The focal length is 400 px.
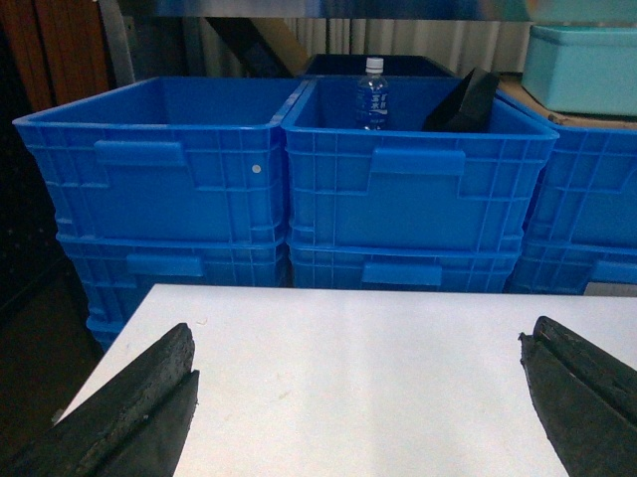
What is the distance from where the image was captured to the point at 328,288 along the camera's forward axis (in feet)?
1.87

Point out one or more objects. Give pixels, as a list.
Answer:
- steel rail (299, 9)

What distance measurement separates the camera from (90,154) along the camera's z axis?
0.47 m

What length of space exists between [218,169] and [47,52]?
576 millimetres

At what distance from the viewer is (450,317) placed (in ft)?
1.61

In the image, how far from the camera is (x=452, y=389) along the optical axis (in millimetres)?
400

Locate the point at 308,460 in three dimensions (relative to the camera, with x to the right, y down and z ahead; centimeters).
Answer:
(-1.6, 17.7, 33.4)

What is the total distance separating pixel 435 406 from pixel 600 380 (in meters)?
0.33

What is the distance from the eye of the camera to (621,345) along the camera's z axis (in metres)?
0.46

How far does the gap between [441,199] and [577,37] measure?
0.913 feet

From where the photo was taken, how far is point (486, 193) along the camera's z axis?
481 mm

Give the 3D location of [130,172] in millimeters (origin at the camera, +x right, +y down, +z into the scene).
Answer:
(-236, -92, 481)

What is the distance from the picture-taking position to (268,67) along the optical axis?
1246 mm

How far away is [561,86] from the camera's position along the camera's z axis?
541 mm

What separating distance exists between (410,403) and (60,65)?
0.88 meters

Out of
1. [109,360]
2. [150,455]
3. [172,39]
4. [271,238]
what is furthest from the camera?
[172,39]

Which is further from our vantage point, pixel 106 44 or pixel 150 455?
pixel 106 44
